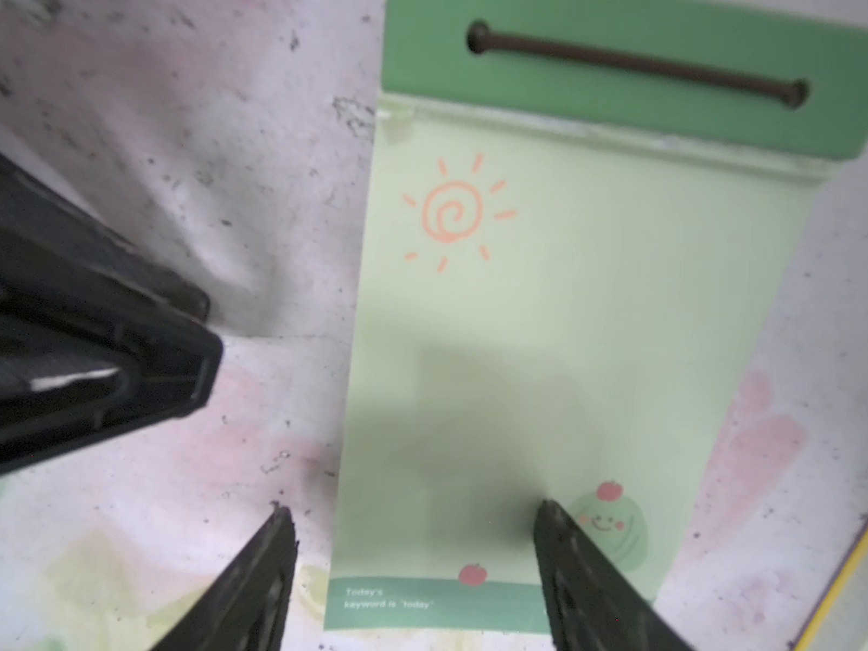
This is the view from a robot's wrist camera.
shift to point the jaws at the thin pale page at (576, 256) (inches; count right and down as positive)	[1.3, -2.6]
